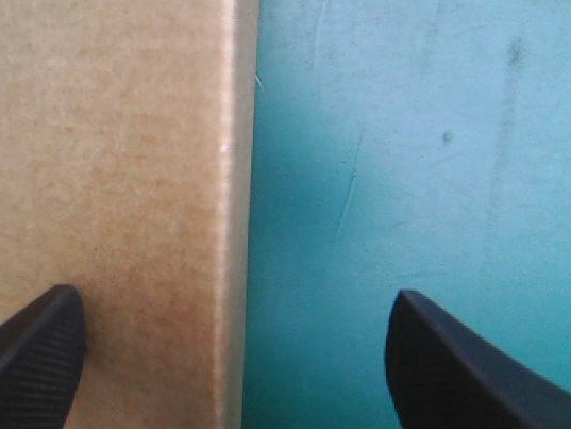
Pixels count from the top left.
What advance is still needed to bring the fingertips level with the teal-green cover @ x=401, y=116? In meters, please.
Around 0.095 meters
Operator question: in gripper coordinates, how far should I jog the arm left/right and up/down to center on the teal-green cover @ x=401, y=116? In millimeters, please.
Right: 64 millimeters and up: 27 millimeters
